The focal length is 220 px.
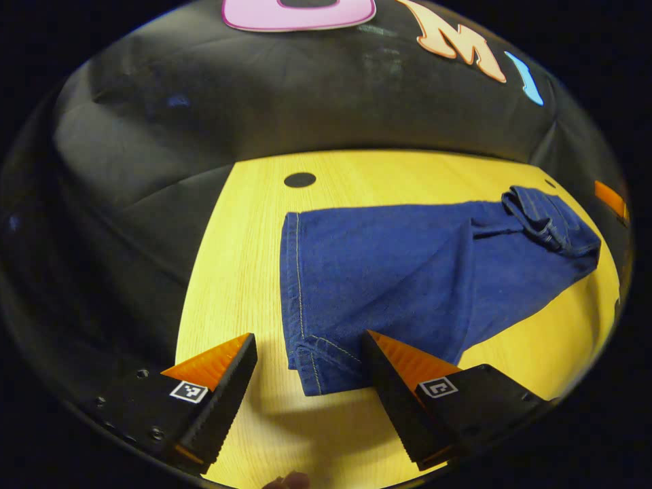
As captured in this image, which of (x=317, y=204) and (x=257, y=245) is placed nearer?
(x=257, y=245)

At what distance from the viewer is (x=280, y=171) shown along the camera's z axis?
41.2cm

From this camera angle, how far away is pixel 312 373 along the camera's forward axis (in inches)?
5.60

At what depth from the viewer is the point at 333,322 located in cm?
17.8

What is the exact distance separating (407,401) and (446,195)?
37.5 centimetres

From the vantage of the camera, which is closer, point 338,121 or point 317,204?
point 317,204

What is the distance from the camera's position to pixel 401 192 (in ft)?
1.132

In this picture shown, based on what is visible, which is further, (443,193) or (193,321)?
(443,193)

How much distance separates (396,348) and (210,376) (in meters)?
0.106

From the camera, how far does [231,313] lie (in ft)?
0.633

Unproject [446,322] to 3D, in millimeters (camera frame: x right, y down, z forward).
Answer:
(114, 81, 169)

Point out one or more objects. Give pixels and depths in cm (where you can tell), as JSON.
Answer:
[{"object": "yellow wooden table", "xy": [240, 272], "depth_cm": 23.2}, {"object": "bunched waist", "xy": [541, 216]}]

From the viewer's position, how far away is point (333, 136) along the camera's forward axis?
42.9cm

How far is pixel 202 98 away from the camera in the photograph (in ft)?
0.936

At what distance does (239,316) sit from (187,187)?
44.6 centimetres

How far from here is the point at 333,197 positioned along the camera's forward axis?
33.8 centimetres

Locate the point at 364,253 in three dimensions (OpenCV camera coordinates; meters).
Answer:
(0.043, 0.011, 0.239)

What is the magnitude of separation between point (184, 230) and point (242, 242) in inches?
15.83
